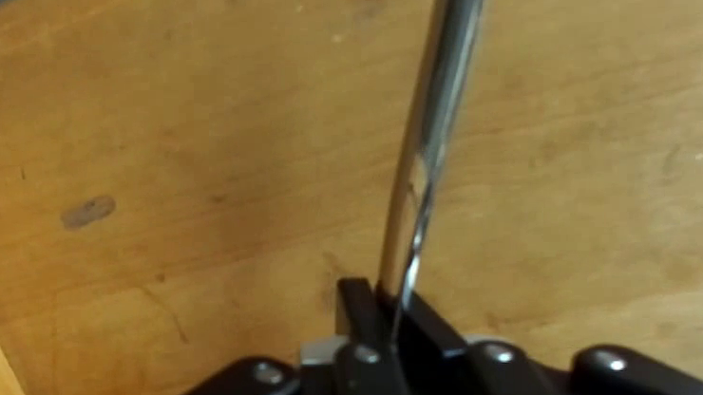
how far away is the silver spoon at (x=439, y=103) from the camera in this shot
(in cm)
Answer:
About 13.8 cm.
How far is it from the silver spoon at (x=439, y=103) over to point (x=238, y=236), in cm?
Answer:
About 9.1 cm.
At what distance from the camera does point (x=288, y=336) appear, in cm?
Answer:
About 21.5 cm.
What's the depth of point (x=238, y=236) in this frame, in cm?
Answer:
About 20.7 cm.
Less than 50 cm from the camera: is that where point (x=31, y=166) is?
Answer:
Yes.
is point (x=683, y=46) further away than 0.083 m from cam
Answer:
Yes.
